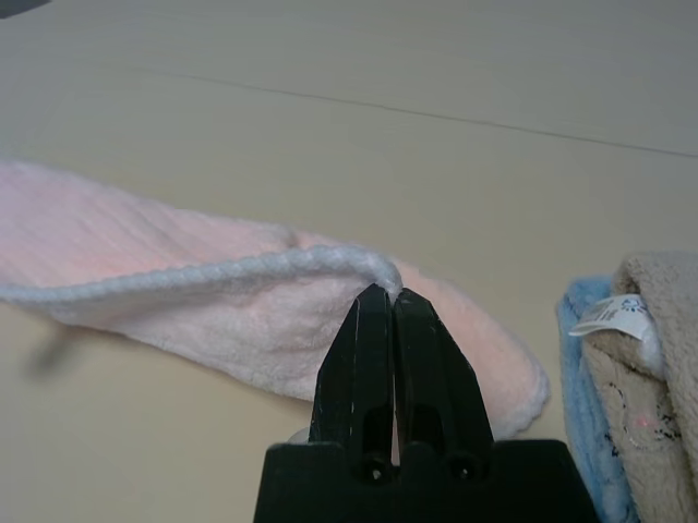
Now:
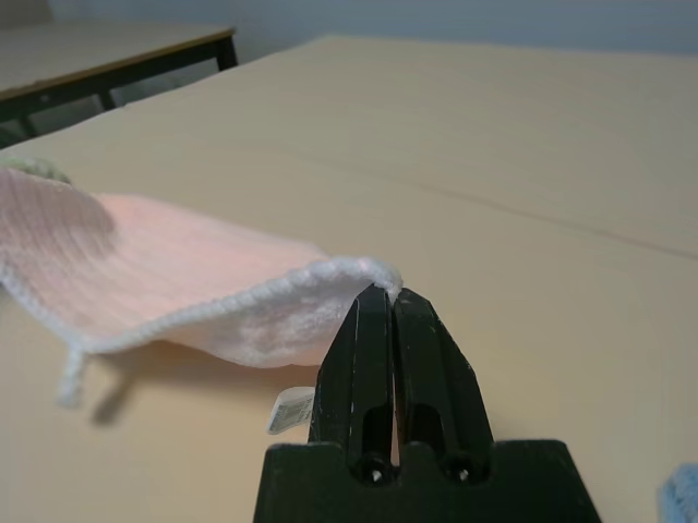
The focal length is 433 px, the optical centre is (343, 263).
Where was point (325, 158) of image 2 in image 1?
[215, 80]
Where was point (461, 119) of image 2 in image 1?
[346, 30]
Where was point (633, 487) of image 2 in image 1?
[532, 308]
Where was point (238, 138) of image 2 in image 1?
[111, 69]
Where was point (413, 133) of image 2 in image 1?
[301, 47]
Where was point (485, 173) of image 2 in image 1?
[378, 80]
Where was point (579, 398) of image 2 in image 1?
[486, 253]
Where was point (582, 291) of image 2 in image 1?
[477, 170]
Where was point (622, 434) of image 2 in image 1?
[521, 273]
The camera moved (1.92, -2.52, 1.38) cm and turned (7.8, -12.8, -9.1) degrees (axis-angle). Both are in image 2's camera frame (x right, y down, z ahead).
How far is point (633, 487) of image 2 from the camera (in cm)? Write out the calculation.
In image 1: (532, 308)
Lens distortion: small
Without the rotation = (532, 308) rotated by (-7.8, 12.8, 9.1) degrees = (653, 423)
Disparity in y = 423 - 487 = -64 px
Pixels from centre = 423 - 263 = 160 px
Depth = (focal length * move down - pixels from centre * move ahead) / disparity = (433 * (-2.52) - 160 * 1.38) / (-64) = (-1091.16 - 220.8) / (-64) = -1311.96 / (-64) = 20.5 cm
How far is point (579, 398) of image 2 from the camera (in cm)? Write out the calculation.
In image 1: (486, 253)
Lens distortion: small
Without the rotation = (486, 253) rotated by (-7.8, 12.8, 9.1) degrees = (601, 348)
Disparity in y = 348 - 398 = -50 px
Pixels from centre = 348 - 263 = 85 px
Depth = (focal length * move down - pixels from centre * move ahead) / disparity = (433 * (-2.52) - 85 * 1.38) / (-50) = (-1091.16 - 117.3) / (-50) = -1208.46 / (-50) = 24.2 cm
